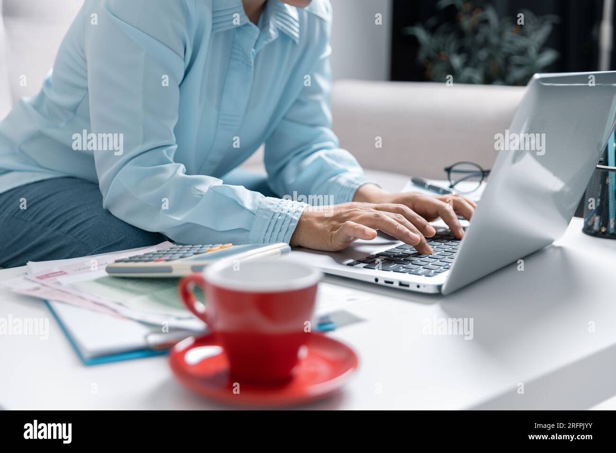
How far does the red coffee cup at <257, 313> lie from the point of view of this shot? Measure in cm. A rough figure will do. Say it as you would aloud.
Seventy-one centimetres
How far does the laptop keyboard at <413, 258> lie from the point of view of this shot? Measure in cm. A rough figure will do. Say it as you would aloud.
One hundred seven centimetres
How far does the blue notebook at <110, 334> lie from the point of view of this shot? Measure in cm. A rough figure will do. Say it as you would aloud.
Eighty-two centimetres
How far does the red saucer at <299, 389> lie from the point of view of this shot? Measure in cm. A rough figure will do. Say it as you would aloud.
Seventy-three centimetres
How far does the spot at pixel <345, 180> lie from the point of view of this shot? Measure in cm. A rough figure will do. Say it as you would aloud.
One hundred fifty centimetres
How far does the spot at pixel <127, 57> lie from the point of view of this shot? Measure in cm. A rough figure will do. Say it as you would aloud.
One hundred twenty-two centimetres
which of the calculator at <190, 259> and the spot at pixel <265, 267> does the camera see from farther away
The calculator at <190, 259>
